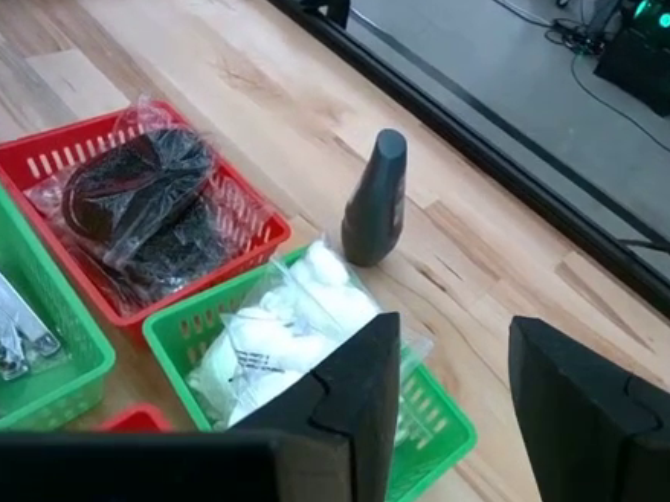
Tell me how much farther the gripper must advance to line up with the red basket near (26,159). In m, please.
0.211m.
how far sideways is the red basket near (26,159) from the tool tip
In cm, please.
Left 24.8cm.
